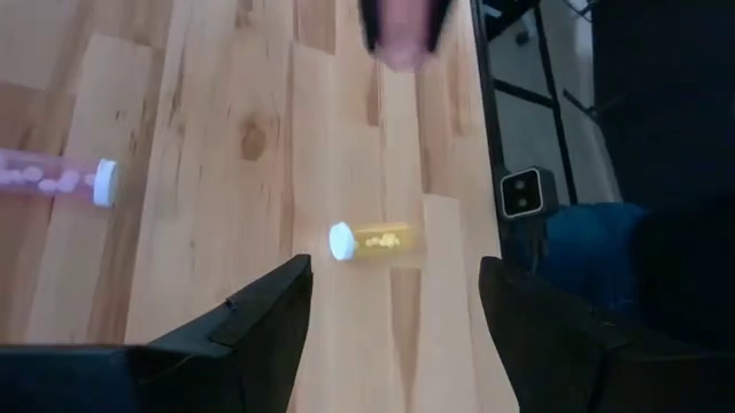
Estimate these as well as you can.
(1) How far forward must the end effector still travel before its fingertips draw even with the yellow bottle at (x=373, y=241)?
A) 5 inches B) 7 inches C) 10 inches D) 3 inches
Solution: B
